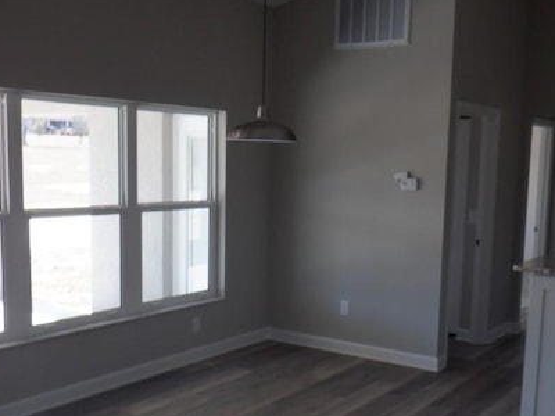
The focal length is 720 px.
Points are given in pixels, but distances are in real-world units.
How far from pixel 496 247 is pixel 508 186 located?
22.9 inches

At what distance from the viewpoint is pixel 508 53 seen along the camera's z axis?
628 cm

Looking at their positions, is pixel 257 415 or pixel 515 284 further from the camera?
pixel 515 284

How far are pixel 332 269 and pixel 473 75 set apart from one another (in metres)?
1.95

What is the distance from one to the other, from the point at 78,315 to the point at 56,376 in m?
0.44

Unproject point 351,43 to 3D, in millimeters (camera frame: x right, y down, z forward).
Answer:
(599, -1315, 5870)

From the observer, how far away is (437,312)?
5.49 m

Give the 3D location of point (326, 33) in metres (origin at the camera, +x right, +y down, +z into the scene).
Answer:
(0.41, -1.42, 6.02)

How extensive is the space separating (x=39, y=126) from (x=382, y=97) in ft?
8.50

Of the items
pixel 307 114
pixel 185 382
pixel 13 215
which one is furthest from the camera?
pixel 307 114

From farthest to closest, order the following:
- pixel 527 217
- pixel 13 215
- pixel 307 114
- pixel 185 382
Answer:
pixel 527 217
pixel 307 114
pixel 185 382
pixel 13 215

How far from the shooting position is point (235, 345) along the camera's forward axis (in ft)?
20.1

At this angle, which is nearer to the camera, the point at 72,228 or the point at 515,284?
the point at 72,228

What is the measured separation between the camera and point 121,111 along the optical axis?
5.14m

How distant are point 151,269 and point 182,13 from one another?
190 cm

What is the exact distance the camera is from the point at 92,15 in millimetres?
4759

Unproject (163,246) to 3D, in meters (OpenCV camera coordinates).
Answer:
(-0.87, 0.30, 5.58)

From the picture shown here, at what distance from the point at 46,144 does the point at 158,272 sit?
4.53 ft

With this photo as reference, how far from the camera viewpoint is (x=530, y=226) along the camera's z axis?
7.98 meters

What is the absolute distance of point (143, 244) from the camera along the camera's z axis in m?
5.39

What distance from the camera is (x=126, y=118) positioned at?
16.9 feet

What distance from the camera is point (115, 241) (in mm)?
5165
